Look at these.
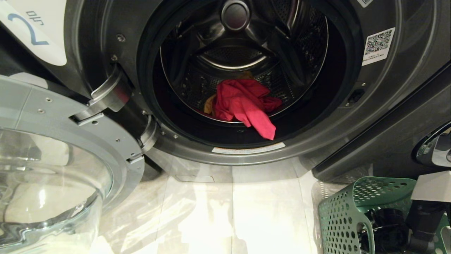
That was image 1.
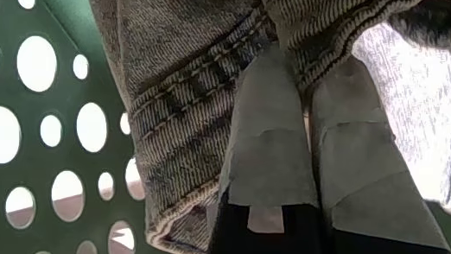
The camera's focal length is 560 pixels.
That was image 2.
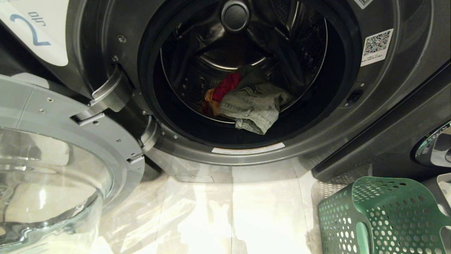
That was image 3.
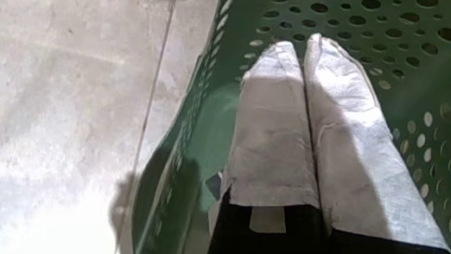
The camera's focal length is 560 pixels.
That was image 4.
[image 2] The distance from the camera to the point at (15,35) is 7.4 inches.
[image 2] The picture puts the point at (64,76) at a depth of 8.2 inches.
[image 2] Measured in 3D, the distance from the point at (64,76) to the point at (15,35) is 1.0 inches.
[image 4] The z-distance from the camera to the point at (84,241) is 25.4 inches.
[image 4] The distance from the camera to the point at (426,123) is 20.8 inches.
